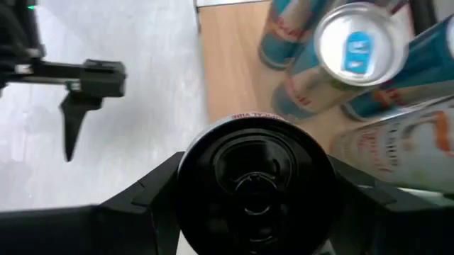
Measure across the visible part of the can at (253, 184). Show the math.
Actual size ≈ 5.1 cm
Opposite edges: (177, 184), (336, 184)
Apparent size = 336 - 177 = 159 px
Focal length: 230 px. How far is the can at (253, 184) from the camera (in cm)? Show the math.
Distance from the camera = focal length · actual size / apparent size = 230 · 5.1 / 159 = 7.4 cm
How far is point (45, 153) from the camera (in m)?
0.301
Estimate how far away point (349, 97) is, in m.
0.152
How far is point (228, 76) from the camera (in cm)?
27.1
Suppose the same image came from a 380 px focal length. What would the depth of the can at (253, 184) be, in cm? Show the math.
Distance from the camera = focal length · actual size / apparent size = 380 · 5.1 / 159 = 12.2 cm
